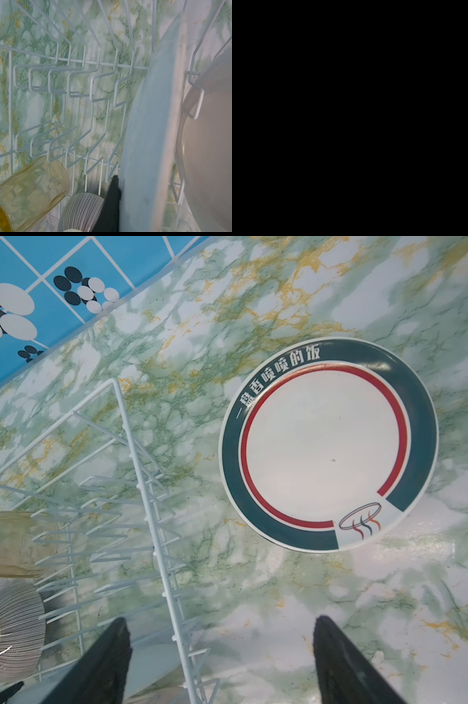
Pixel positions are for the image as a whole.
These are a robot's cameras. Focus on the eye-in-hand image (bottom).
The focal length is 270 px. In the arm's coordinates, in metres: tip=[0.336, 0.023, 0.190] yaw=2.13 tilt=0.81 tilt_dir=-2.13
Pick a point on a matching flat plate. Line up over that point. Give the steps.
Matching flat plate: at (328, 444)
Where the gripper would land: (298, 578)
Gap right in the picture ≈ 0.037 m
Gap up in the picture ≈ 0.112 m
Picture right, in the arm's axes = (cos(yaw), sin(yaw)) = (cos(2.13), sin(2.13)) = (-0.531, 0.848)
Picture up, in the arm's axes = (-sin(yaw), cos(yaw)) = (-0.848, -0.531)
Move = gap right × picture right + gap up × picture up = 0.037 × (-0.531, 0.848) + 0.112 × (-0.848, -0.531) = (-0.115, -0.028) m
Target = tip + move = (0.336, 0.023) + (-0.115, -0.028) = (0.221, -0.005) m
Length of the move = √((-0.115)² + (-0.028)²) = 0.118 m
Lined up before moving (within 0.02 m)? 0.118 ≥ 0.02, so no
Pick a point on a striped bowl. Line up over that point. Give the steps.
Striped bowl: at (13, 631)
Where the gripper would land: (298, 578)
Gap right in the picture ≈ -0.329 m
Gap up in the picture ≈ -0.063 m
Picture right, in the arm's axes = (cos(yaw), sin(yaw)) = (cos(2.13), sin(2.13)) = (-0.531, 0.848)
Picture up, in the arm's axes = (-sin(yaw), cos(yaw)) = (-0.848, -0.531)
Move = gap right × picture right + gap up × picture up = -0.329 × (-0.531, 0.848) + (-0.063) × (-0.848, -0.531) = (0.228, -0.246) m
Target = tip + move = (0.336, 0.023) + (0.228, -0.246) = (0.564, -0.223) m
Length of the move = √(0.228² + (-0.246)²) = 0.335 m
Lined up before moving (within 0.02 m)? 0.335 ≥ 0.02, so no
